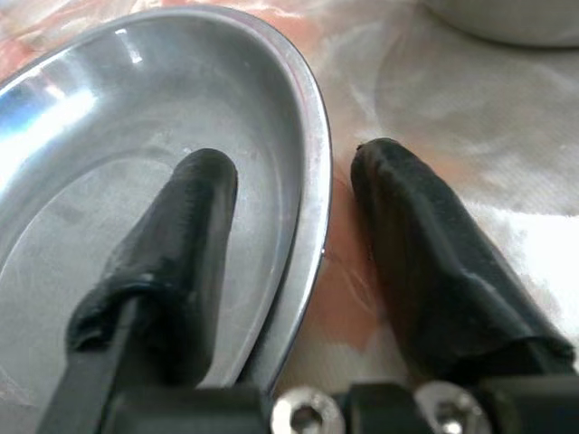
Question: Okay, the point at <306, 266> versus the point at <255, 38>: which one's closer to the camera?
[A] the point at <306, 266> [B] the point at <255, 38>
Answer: [A] the point at <306, 266>

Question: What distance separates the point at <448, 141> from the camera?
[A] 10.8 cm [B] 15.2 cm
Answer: [A] 10.8 cm

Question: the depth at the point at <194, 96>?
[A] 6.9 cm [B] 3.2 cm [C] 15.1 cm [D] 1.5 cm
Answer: [C] 15.1 cm

